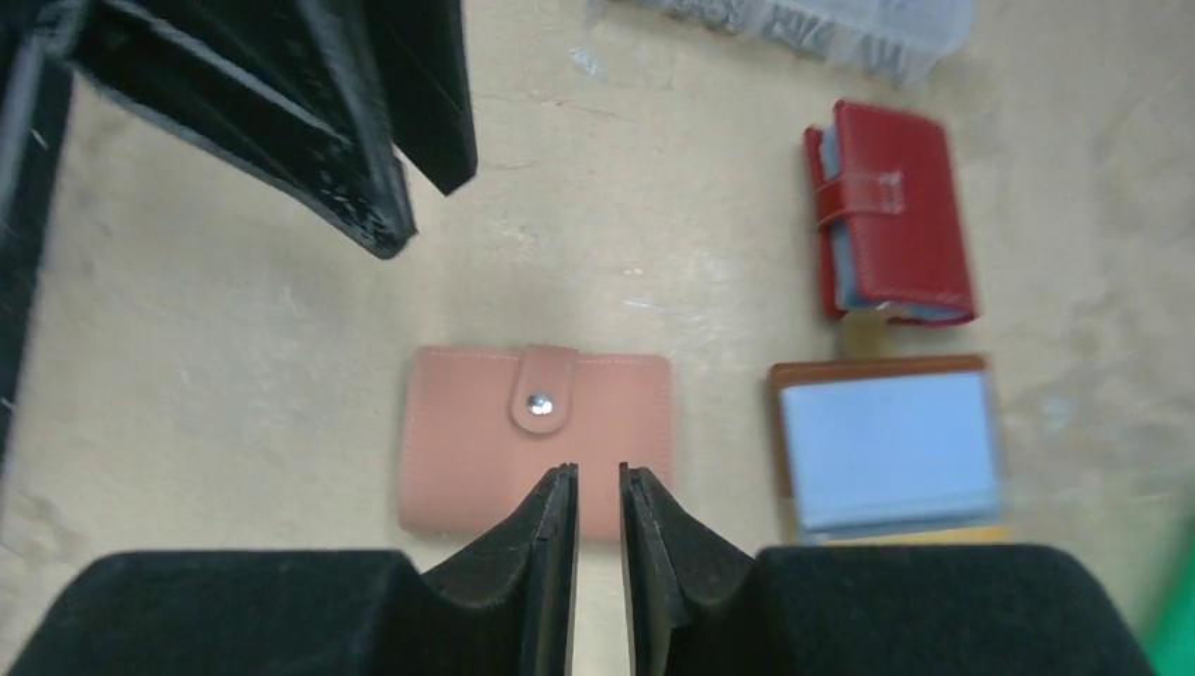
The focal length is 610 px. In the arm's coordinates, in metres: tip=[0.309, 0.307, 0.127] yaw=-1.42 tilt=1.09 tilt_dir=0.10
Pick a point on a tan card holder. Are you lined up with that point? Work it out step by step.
Tan card holder: at (516, 411)
Where the gripper would land if lowered straight down: (581, 479)
Offset right in the picture ≈ -0.026 m
Offset up in the picture ≈ 0.025 m
Picture right, in the arm's axes = (cos(yaw), sin(yaw)) = (cos(-1.42), sin(-1.42)) = (0.150, -0.989)
Picture up, in the arm's axes = (-sin(yaw), cos(yaw)) = (0.989, 0.150)
Move = offset right * picture right + offset up * picture up = -0.026 * (0.150, -0.989) + 0.025 * (0.989, 0.150) = (0.021, 0.029) m
Goal = tip + move = (0.309, 0.307) + (0.021, 0.029) = (0.330, 0.336) m
Distance to move = sqrt(0.021^2 + 0.029^2) = 0.036 m
Lined up (within 0.02 m)? 0.036 >= 0.02, so no
